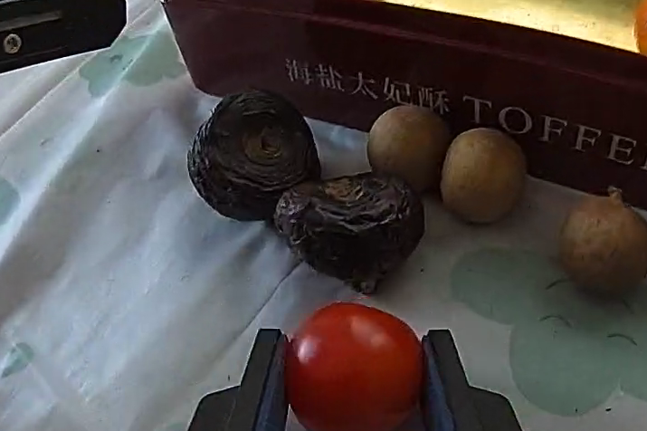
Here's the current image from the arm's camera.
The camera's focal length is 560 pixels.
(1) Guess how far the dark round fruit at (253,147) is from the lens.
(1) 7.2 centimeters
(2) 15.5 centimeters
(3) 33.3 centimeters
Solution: 2
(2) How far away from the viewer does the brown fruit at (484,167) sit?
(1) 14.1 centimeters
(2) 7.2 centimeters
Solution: 1
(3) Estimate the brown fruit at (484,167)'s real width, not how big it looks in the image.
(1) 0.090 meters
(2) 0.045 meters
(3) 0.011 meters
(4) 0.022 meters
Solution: 4
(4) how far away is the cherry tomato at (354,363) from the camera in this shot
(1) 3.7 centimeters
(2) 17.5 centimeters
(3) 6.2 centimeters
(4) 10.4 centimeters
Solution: 4
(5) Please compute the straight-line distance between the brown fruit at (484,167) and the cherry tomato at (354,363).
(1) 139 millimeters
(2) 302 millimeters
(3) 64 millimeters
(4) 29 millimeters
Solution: 3
